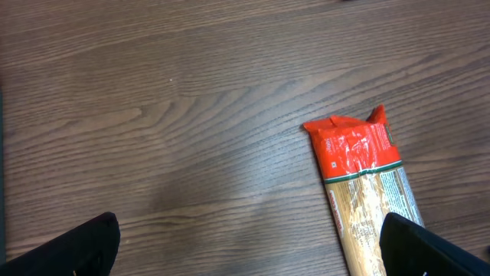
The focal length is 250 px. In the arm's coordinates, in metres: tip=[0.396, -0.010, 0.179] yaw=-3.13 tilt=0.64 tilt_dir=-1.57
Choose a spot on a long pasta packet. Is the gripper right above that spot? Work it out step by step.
Long pasta packet: at (356, 150)
Spot straight below the gripper: (242, 199)
Offset right in the picture ≈ 0.116 m
Offset up in the picture ≈ 0.052 m
Picture right, in the arm's axes = (cos(yaw), sin(yaw)) = (cos(-3.13), sin(-3.13)) = (-1.000, -0.012)
Picture up, in the arm's axes = (-sin(yaw), cos(yaw)) = (0.012, -1.000)
Move = offset right × picture right + offset up × picture up = 0.116 × (-1.000, -0.012) + 0.052 × (0.012, -1.000) = (-0.115, -0.053) m
New position = tip + move = (0.396, -0.010) + (-0.115, -0.053) = (0.281, -0.063) m
Distance to move = √((-0.115)² + (-0.053)²) = 0.127 m
Lined up (within 0.02 m)? 0.127 ≥ 0.02, so no
